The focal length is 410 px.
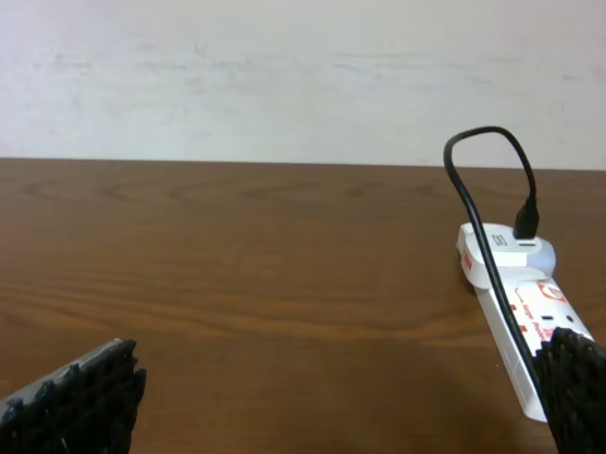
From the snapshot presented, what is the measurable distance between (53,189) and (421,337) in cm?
51.4

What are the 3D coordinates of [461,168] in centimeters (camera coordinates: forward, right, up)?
(58.4, 23.2, 8.6)

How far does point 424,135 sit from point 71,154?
1.763 feet

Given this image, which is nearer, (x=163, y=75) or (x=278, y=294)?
(x=278, y=294)

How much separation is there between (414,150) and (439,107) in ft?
0.229

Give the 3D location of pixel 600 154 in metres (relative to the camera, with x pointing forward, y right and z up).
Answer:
(0.561, 0.429, 0.105)

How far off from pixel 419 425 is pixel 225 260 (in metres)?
0.238

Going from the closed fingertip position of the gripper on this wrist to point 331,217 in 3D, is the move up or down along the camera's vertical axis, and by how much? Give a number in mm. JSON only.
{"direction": "up", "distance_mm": 45}

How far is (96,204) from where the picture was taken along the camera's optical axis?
1.720 ft

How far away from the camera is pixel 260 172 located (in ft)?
1.964

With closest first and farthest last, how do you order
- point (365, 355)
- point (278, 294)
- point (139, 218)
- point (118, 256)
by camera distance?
point (365, 355)
point (278, 294)
point (118, 256)
point (139, 218)

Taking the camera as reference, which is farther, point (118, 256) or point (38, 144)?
point (38, 144)

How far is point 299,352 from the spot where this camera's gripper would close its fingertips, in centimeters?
22.1

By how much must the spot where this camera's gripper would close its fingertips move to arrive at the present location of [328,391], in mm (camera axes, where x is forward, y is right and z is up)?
(183, 12, -77)

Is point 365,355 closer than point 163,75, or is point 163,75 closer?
point 365,355

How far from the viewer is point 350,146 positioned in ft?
1.975

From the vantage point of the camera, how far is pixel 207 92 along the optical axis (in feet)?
1.909

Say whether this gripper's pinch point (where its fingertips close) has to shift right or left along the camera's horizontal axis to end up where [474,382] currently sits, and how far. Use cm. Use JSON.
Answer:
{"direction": "right", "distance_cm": 11.2}

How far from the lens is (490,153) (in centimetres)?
58.2

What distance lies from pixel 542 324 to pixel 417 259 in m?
0.135

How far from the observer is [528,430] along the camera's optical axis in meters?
0.243

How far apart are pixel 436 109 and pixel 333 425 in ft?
1.480

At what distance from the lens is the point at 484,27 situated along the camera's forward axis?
499 millimetres

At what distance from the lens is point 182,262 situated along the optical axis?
0.414 metres

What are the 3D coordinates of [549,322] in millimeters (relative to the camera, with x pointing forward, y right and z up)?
(287, 181, -70)

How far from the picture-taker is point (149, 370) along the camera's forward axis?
0.991ft

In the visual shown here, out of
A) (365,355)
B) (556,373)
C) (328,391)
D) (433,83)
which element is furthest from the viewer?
(433,83)
